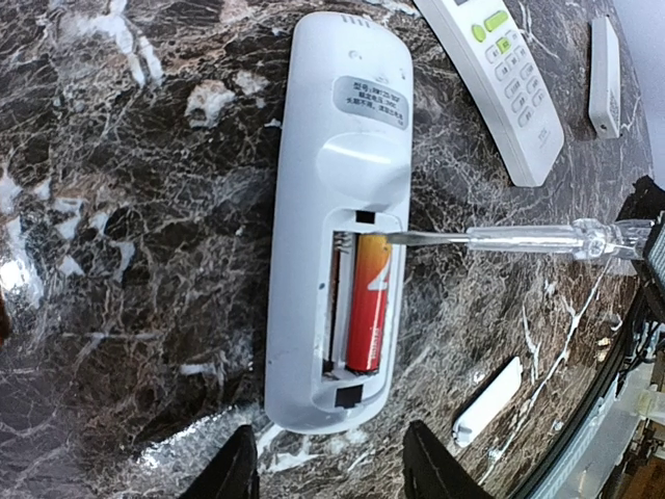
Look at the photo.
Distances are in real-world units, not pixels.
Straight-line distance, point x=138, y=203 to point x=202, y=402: 6.5 centimetres.
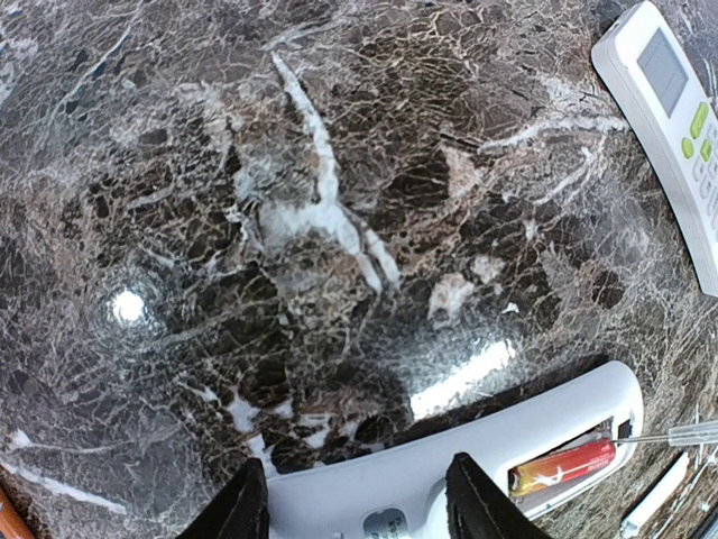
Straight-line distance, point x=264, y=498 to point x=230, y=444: 1.8 centimetres.
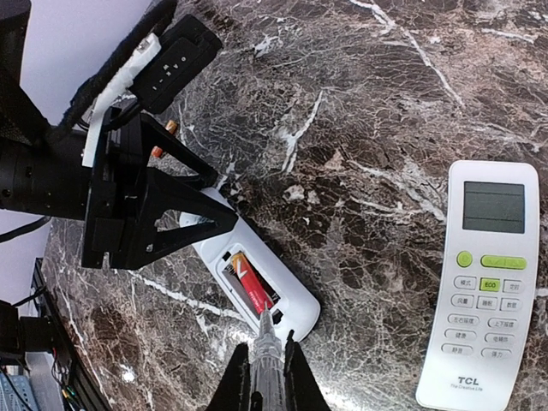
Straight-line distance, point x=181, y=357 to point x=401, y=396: 18.4 centimetres.
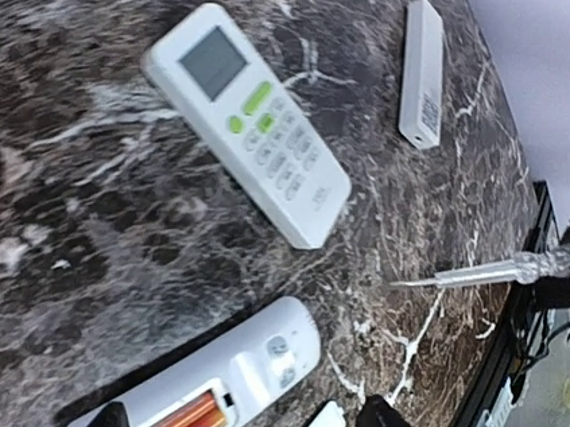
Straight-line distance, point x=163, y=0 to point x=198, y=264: 13.6 centimetres.
